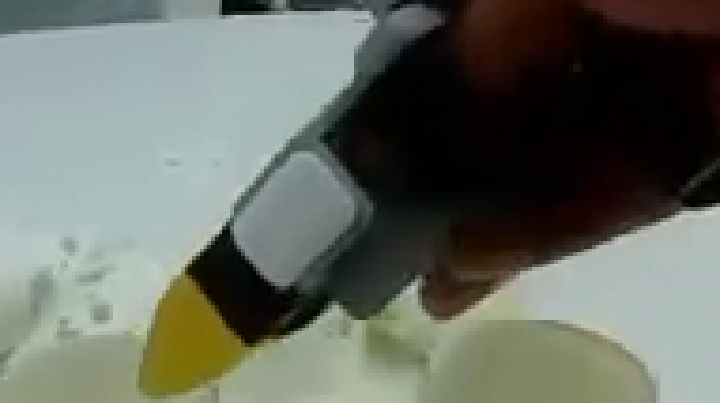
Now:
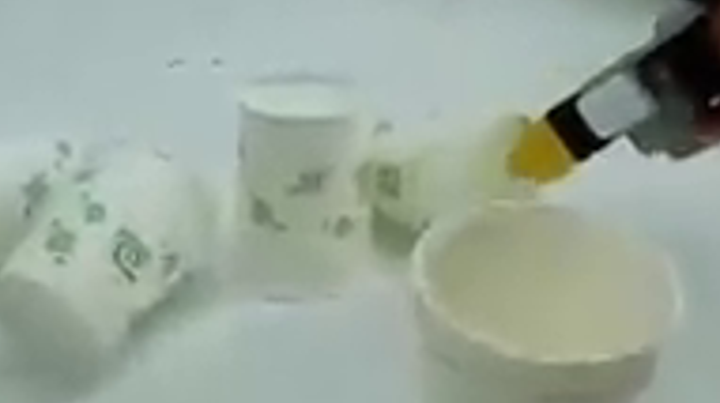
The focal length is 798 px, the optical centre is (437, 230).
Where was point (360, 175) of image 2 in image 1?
hidden
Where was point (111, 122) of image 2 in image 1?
[111, 214]
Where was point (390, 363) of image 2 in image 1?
out of view
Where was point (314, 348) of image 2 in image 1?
out of view
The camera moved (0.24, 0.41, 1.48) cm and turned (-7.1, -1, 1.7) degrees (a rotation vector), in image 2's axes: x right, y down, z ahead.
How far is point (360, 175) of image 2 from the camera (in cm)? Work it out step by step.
Match in image 1: hidden, so can't triangulate
Depth ≈ 34.1 cm
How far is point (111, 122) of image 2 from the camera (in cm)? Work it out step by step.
Match in image 1: (111, 214)
Lens distortion: too large to triangulate
Depth ≈ 50.2 cm
